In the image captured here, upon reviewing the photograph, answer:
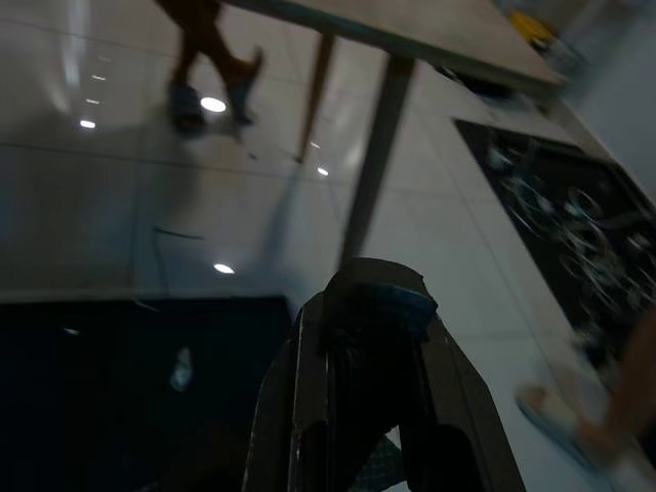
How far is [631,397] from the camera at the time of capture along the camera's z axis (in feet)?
2.99

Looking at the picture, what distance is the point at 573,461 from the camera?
1.02 metres

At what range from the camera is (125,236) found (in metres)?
0.96

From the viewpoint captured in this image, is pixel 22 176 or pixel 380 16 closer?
pixel 380 16

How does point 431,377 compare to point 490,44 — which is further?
point 490,44

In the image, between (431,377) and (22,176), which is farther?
(22,176)

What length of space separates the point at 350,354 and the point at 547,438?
1.18 meters

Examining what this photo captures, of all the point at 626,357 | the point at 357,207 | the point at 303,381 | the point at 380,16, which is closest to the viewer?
the point at 303,381

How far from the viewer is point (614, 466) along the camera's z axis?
3.226ft

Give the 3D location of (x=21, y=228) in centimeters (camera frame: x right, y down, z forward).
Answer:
(-66.0, -2.4, 90.0)

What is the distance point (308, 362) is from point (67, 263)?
38.76 inches

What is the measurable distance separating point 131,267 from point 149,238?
0.277 ft

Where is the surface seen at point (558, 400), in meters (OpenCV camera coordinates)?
(0.591, 0.412, 1.065)

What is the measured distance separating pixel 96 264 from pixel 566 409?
116.7 cm

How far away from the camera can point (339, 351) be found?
0.08 m

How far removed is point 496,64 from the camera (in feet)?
1.55

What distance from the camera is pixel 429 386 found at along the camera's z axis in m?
0.07

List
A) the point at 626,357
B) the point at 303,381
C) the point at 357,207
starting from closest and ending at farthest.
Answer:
the point at 303,381, the point at 357,207, the point at 626,357

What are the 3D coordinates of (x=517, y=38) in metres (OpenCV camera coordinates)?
(0.255, -0.270, 0.561)

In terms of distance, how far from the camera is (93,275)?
89.2 cm

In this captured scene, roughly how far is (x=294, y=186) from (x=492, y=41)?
796 millimetres

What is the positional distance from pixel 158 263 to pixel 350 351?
37.73 inches

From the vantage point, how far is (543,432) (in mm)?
1025
